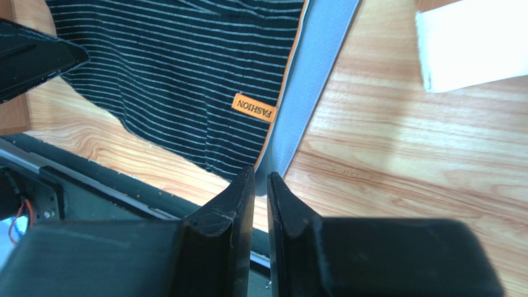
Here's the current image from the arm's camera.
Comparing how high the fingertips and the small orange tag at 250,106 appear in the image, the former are lower.
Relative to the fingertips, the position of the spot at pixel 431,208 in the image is lower.
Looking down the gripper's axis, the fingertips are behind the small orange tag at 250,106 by 50 millimeters.
